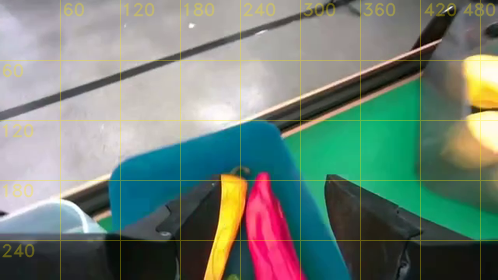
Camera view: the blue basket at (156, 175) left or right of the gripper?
left

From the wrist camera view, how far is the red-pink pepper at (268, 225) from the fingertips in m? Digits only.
0.085

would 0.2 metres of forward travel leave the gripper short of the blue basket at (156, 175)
no

